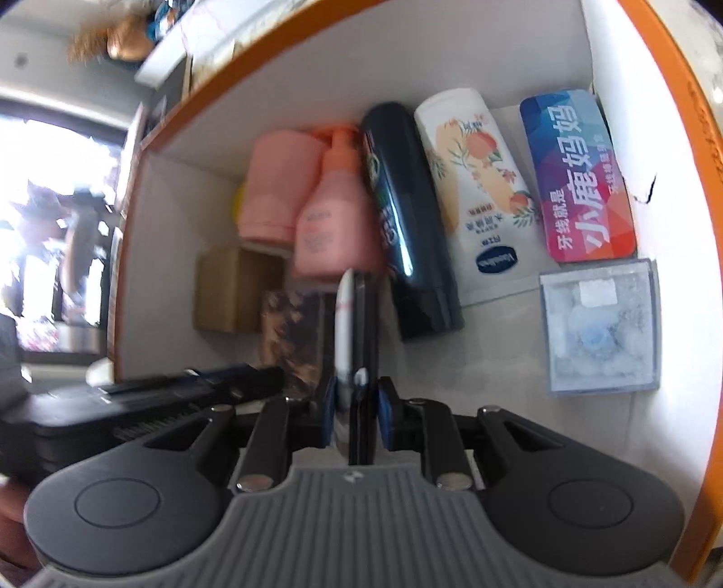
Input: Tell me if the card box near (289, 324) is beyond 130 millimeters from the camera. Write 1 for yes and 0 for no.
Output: 1
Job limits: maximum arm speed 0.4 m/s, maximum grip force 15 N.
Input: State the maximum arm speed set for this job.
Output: The maximum arm speed is 0.4 m/s.
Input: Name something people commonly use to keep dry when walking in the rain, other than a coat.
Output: An umbrella
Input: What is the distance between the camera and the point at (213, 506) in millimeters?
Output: ~47 millimeters
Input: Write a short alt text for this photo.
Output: A wrist-camera view of a black gripper reaching into a white bin of toiletries and small boxes.
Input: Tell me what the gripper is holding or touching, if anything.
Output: The gripper is holding a slim, glossy black and white object between its fingertips.
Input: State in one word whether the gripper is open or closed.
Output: Closed
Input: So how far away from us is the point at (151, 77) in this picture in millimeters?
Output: ~1623 millimeters
